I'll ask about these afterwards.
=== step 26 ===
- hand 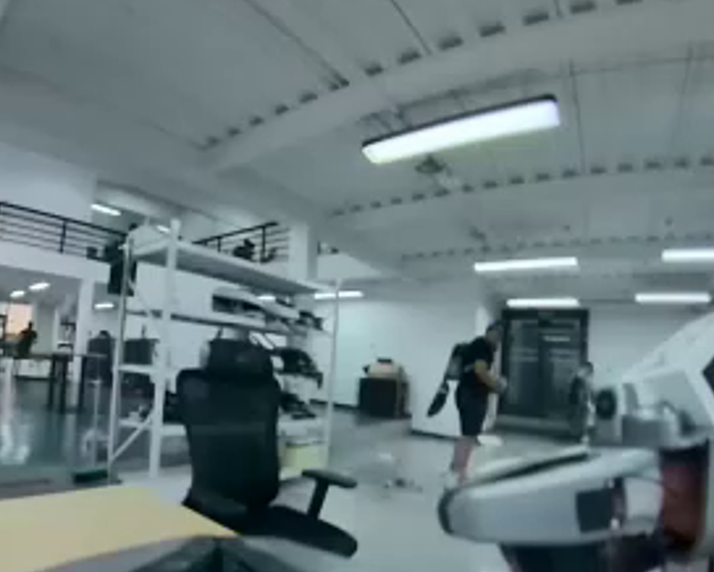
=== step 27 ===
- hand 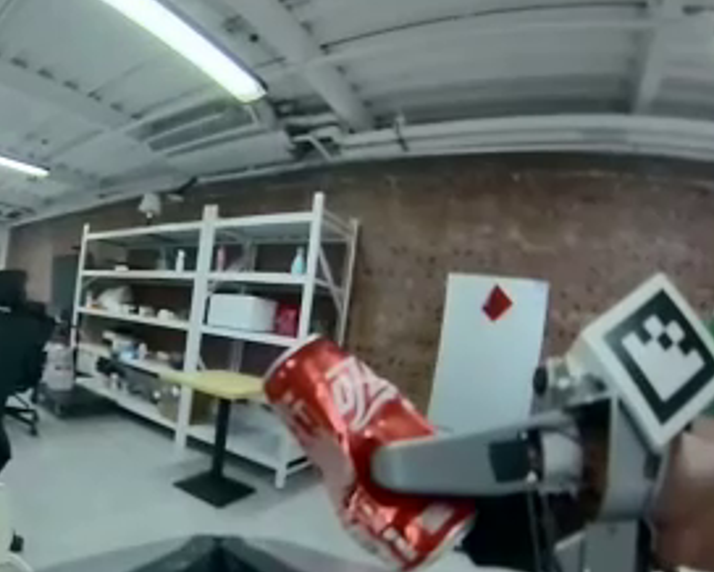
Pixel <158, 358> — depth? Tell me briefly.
About 10.1 feet from the camera.
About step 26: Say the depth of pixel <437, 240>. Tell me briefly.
16.5 feet.
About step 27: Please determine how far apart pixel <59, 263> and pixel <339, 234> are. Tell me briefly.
Close to 11.6 feet.
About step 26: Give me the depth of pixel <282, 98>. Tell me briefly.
Roughly 8.1 feet from the viewpoint.
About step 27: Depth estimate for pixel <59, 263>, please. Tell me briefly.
12.7 feet from the camera.
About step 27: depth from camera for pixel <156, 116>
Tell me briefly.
Estimated at 8.9 feet.
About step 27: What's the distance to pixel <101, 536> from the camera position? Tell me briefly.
Maybe 3.9 feet.
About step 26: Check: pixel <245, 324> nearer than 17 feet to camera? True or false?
true
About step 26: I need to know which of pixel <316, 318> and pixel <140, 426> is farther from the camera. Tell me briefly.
The farther one is pixel <316, 318>.
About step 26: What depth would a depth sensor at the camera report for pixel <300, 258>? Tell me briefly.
It's about 13.0 feet away.
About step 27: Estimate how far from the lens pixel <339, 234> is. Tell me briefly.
I'd estimate 9.3 feet.
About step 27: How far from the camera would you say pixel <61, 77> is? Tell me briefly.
7.4 feet.
